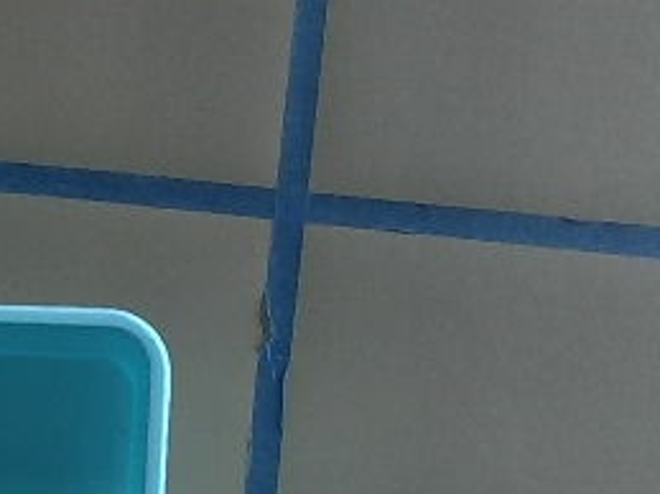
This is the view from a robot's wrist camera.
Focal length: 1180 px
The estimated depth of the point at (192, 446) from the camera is 0.37 metres.
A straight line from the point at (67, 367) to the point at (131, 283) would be 0.03 metres long.
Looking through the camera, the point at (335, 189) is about 0.39 metres away.
